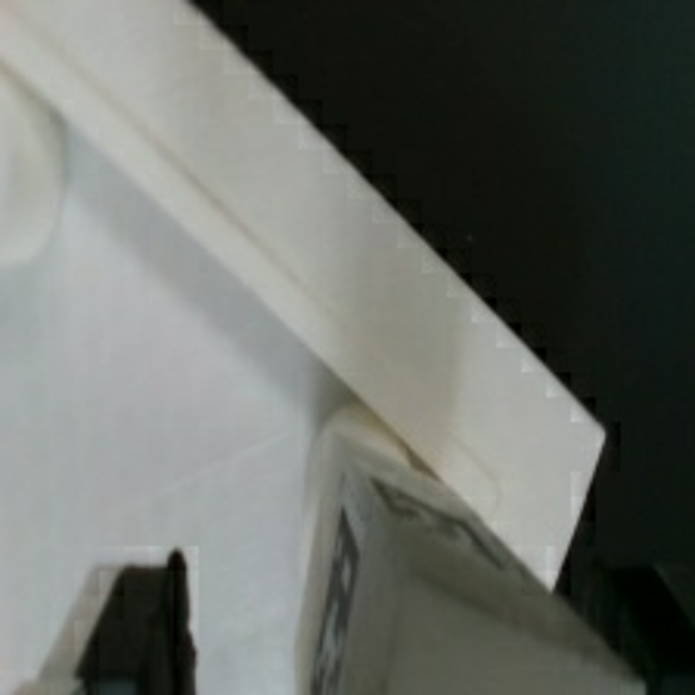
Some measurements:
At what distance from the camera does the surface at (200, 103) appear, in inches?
4.5
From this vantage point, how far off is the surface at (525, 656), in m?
0.065
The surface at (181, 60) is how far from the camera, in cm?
11.2
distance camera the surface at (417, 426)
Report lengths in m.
0.123
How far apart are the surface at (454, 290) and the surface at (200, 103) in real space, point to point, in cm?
6.5
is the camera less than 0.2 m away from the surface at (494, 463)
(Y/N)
Y
